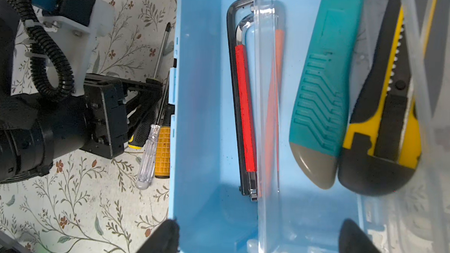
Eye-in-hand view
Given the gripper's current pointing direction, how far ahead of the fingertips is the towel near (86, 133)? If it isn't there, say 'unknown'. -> unknown
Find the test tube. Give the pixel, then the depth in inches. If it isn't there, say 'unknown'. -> unknown
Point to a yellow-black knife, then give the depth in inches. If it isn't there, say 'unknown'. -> (395, 87), 5.5 inches
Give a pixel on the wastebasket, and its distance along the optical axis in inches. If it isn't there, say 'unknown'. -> unknown
